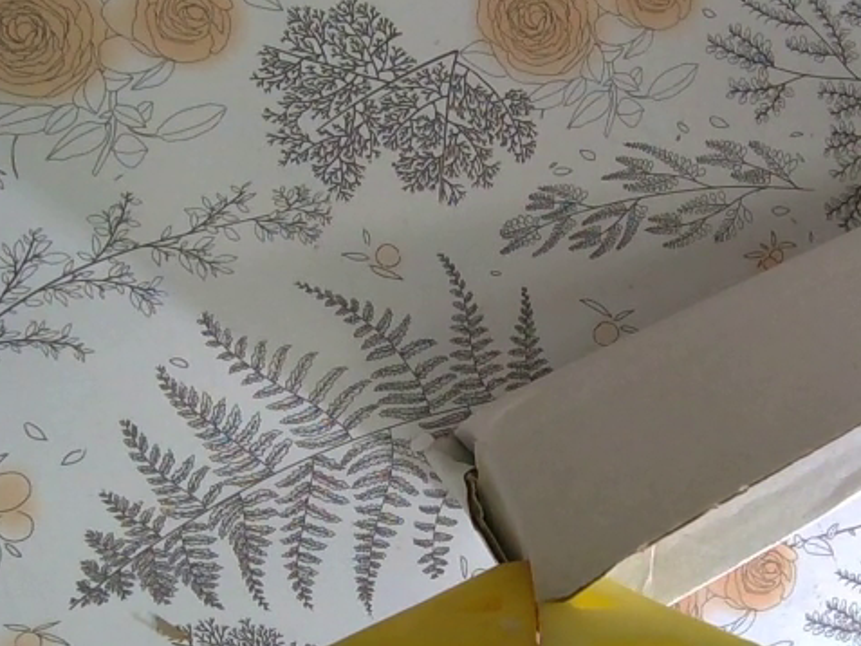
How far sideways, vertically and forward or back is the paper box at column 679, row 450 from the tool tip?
1.8 centimetres to the right, 1.9 centimetres up and 0.8 centimetres forward
